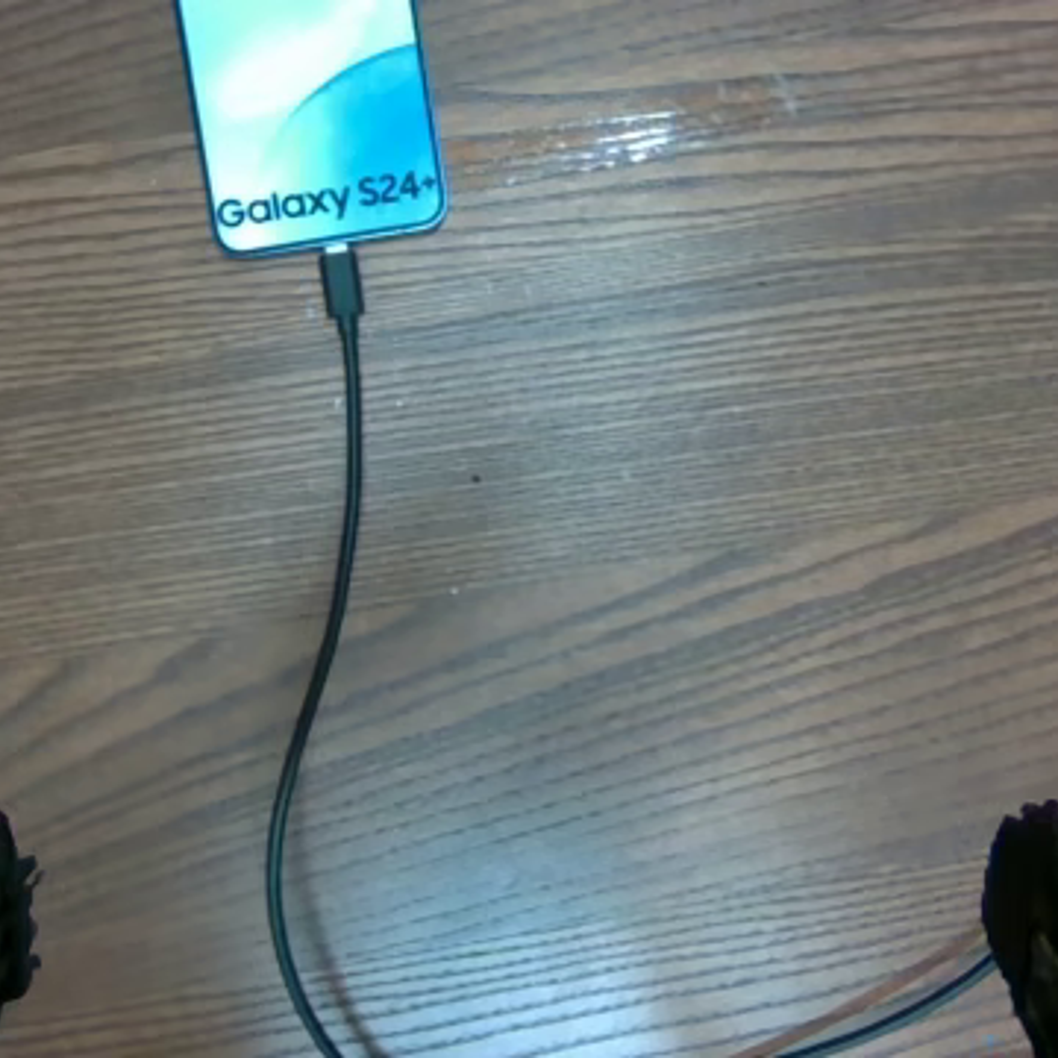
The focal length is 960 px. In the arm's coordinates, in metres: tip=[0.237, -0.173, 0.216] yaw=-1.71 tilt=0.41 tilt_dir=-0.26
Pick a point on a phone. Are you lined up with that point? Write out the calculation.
Phone: at (307, 77)
Going straight down, the gripper lands at: (451, 599)
Error right in the picture ≈ -0.047 m
Error up in the picture ≈ 0.166 m
Picture right, in the arm's axes = (cos(yaw), sin(yaw)) = (cos(-1.71), sin(-1.71)) = (-0.139, -0.990)
Picture up, in the arm's axes = (-sin(yaw), cos(yaw)) = (0.990, -0.139)
Move = error right · picture right + error up · picture up = -0.047 · (-0.139, -0.990) + 0.166 · (0.990, -0.139) = (0.171, 0.023) m
Target = tip + move = (0.237, -0.173) + (0.171, 0.023) = (0.408, -0.150) m
Length of the move = √(0.171² + 0.023²) = 0.173 m
Lined up (within 0.02 m)? 0.173 ≥ 0.02, so no
